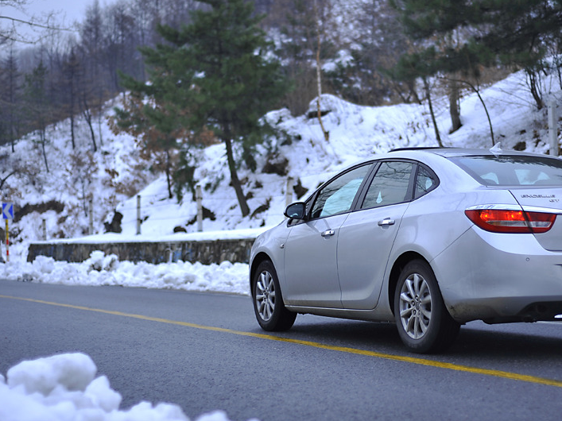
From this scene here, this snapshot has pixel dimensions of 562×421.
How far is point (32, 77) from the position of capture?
7791 cm

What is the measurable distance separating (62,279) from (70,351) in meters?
14.1

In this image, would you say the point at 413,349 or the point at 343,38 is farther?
the point at 343,38

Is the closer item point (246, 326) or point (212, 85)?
point (246, 326)

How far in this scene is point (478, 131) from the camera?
2514 centimetres

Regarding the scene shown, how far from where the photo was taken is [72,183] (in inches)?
2751

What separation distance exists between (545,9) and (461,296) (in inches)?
606

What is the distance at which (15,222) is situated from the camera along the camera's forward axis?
6651 cm

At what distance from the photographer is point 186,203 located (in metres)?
40.9

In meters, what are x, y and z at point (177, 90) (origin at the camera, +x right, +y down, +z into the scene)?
(-4.34, -5.04, 32.50)

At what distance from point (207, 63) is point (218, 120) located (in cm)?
261

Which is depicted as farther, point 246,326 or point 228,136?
point 228,136

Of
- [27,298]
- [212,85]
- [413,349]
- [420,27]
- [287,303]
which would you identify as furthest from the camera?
[212,85]

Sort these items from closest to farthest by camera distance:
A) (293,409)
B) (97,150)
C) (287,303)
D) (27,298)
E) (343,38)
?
(293,409), (287,303), (27,298), (343,38), (97,150)

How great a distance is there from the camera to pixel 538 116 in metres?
22.1

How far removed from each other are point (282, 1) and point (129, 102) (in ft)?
40.5

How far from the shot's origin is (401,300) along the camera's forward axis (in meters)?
6.07

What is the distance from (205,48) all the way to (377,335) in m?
28.6

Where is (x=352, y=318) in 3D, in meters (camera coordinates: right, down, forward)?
(0.65, 0.98, 6.84)

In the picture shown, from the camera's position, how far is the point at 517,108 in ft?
83.9

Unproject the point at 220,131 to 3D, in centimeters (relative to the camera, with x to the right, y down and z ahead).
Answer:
(-278, -365, 3544)

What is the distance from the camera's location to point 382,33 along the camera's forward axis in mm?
39686

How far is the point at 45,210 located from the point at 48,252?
37464 millimetres
